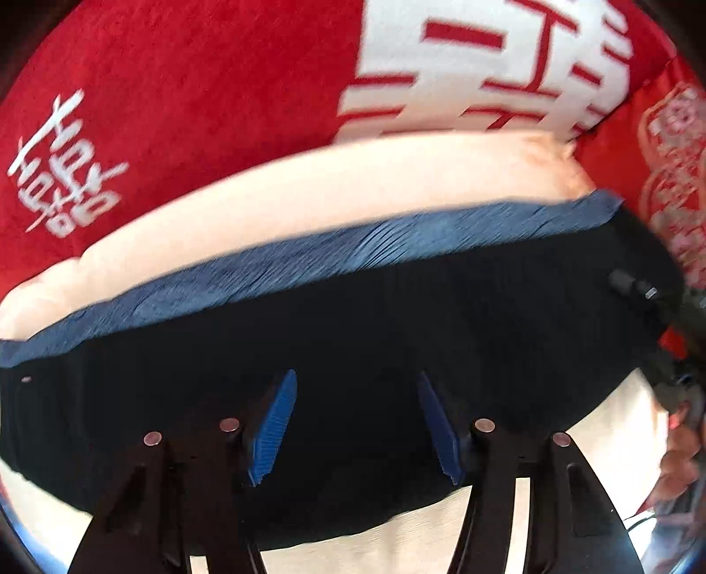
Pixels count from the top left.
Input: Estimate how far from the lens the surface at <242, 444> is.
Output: 69 mm
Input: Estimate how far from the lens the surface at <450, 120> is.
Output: 206 mm
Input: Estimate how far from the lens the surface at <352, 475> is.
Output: 106 mm
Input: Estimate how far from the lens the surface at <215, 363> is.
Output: 122 mm
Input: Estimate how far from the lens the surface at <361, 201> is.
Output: 165 mm
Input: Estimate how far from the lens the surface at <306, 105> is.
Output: 164 mm
